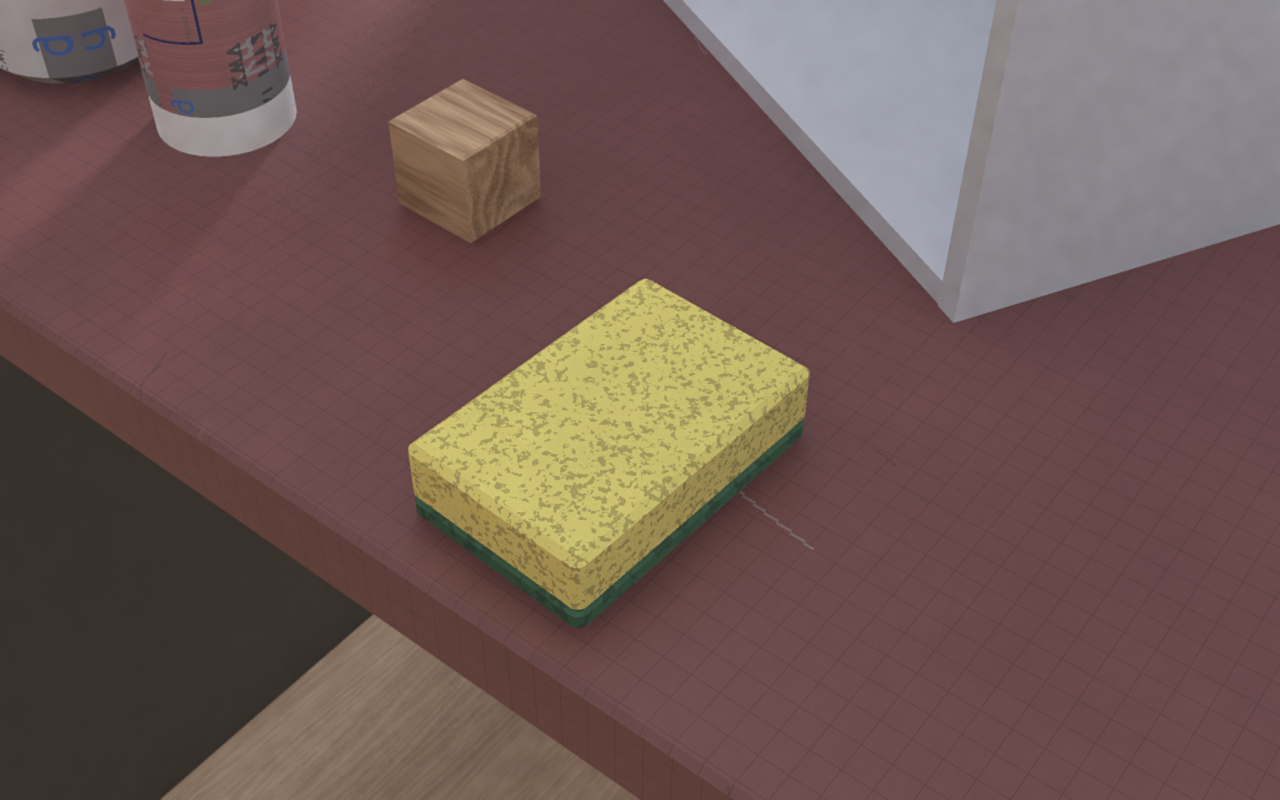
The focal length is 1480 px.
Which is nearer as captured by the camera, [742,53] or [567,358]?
[567,358]

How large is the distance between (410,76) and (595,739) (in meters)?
0.275

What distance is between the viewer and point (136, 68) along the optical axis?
1.737 ft

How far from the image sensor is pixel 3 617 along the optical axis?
111.2 cm

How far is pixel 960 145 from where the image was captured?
48.3 centimetres

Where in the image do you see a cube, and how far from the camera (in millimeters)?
[466,159], 436 millimeters

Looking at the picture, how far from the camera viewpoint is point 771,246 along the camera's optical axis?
1.502 feet

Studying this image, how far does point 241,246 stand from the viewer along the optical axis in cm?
45.6

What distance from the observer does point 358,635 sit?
1512 millimetres

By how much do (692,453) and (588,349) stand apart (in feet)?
0.150

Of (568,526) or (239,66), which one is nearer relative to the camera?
(568,526)

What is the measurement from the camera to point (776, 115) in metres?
0.504

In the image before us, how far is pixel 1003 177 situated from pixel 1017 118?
0.019 m

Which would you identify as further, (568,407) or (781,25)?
(781,25)

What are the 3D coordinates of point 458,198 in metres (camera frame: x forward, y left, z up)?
(0.448, 0.055, 0.061)

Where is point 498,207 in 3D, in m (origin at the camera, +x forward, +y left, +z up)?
(0.459, 0.044, 0.060)

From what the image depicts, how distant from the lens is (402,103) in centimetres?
51.4

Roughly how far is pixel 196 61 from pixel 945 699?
0.301 meters
